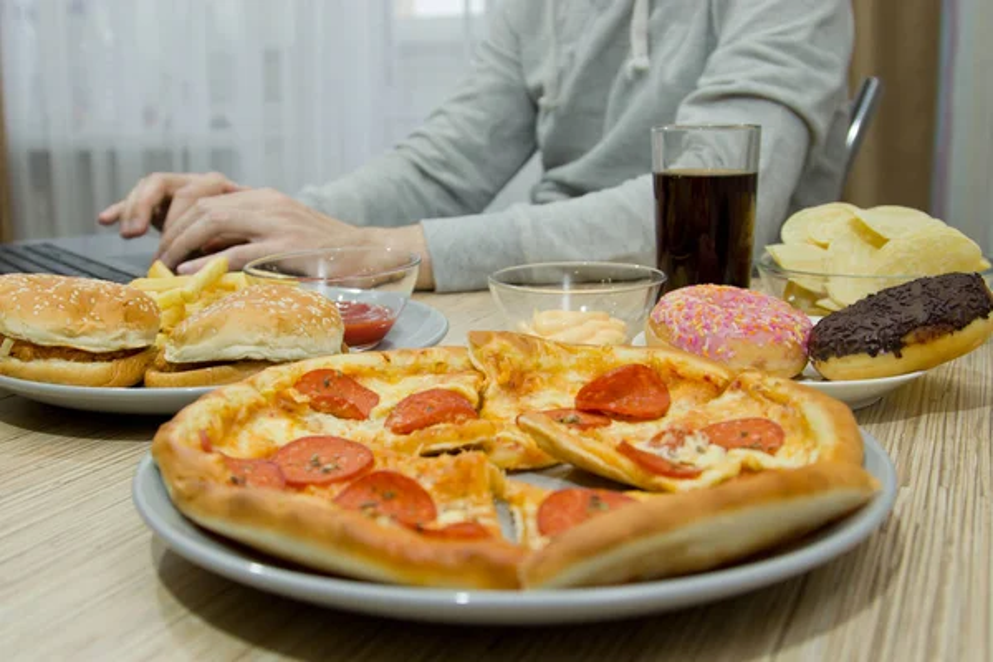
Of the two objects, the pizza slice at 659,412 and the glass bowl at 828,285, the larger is the pizza slice.
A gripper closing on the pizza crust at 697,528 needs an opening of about 1 inch.
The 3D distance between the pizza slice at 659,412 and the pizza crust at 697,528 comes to 6 inches.
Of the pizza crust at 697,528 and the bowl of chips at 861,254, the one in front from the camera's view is the pizza crust.
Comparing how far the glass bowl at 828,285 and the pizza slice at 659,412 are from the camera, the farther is the glass bowl.
